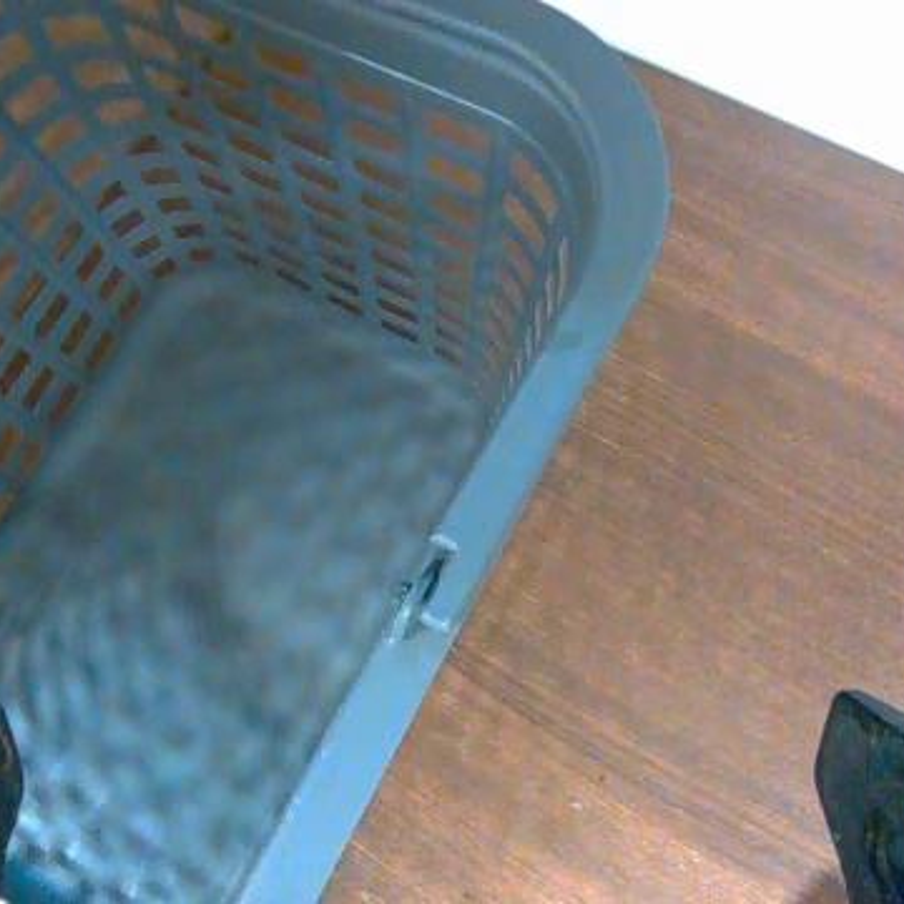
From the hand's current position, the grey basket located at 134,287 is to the left.
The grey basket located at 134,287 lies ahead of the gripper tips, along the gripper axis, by 40 centimetres.
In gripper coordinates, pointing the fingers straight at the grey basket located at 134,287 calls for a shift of 17 centimetres left and 5 centimetres down.
